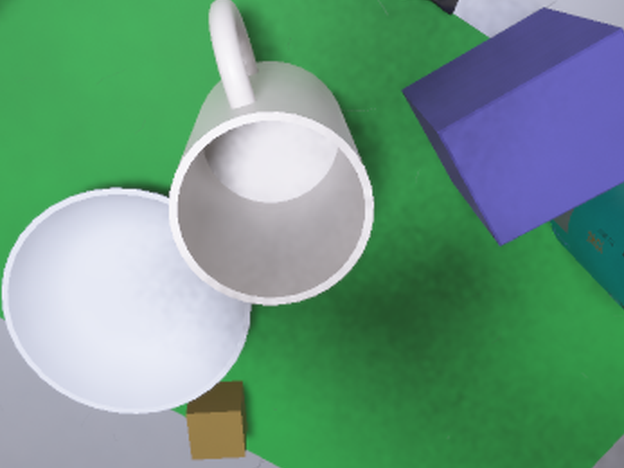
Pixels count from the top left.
Prompt: If I'm looking through this camera, how far away is the cube at (218, 422)?
A. 61 cm B. 18 cm C. 27 cm D. 40 cm
Response: D

Prompt: Depth check: which is nearer the camera, the block at (542, 119) or the mug at (268, 179)?
A. the block B. the mug
Response: A

Prompt: how far away is the bowl at (117, 306) from the camera in this shot
A. 87 cm B. 40 cm C. 187 cm D. 401 cm
Response: B

Prompt: Length of the straight line joining the spot at pixel (410, 78) and the cube at (218, 422)?
A. 20 cm B. 183 cm C. 88 cm D. 42 cm
Response: A

Prompt: Report the point-to-point distance between the mug at (268, 179) and the bowl at (117, 306).
A. 6 cm B. 4 cm C. 11 cm
Response: C

Prompt: What depth does the camera see the spot at pixel (71, 112) at?
A. 37 cm B. 61 cm
Response: A

Prompt: distance from camera to the spot at pixel (74, 411)?
A. 152 cm B. 66 cm C. 100 cm D. 43 cm
Response: D

